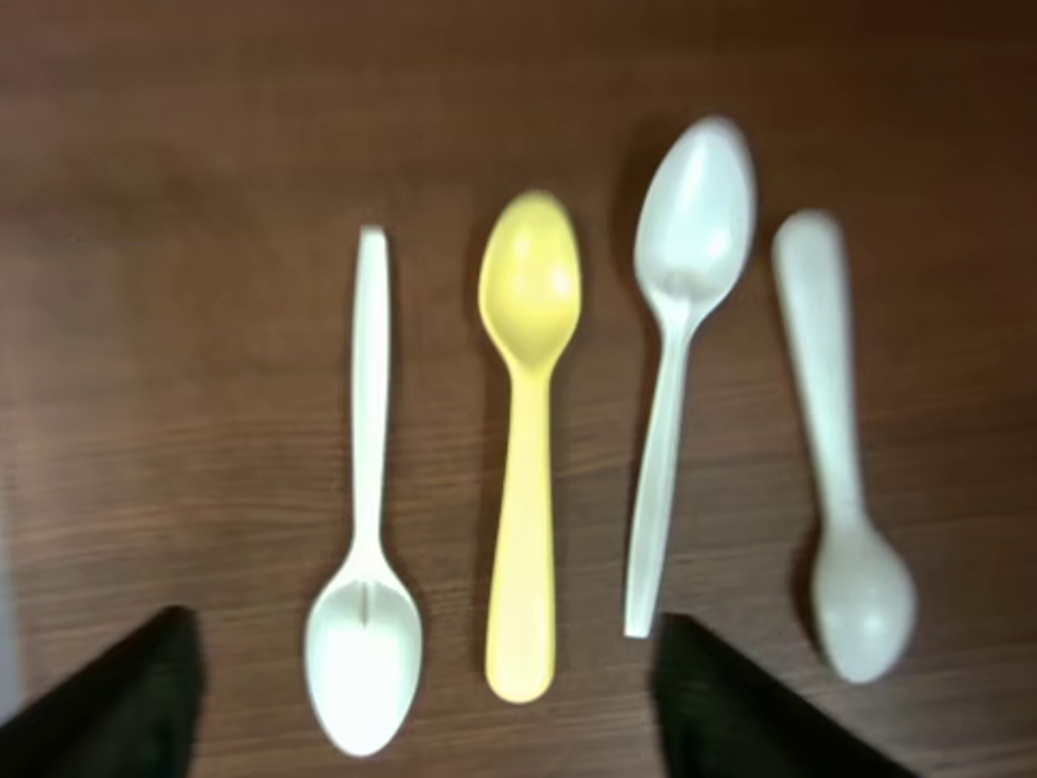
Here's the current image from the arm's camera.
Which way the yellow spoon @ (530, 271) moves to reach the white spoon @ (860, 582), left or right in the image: right.
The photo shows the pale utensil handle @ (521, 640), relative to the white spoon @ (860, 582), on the left.
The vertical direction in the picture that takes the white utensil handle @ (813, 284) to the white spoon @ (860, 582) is down.
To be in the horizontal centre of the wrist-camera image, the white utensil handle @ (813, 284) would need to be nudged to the left.
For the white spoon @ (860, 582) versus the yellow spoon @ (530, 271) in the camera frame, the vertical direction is down.
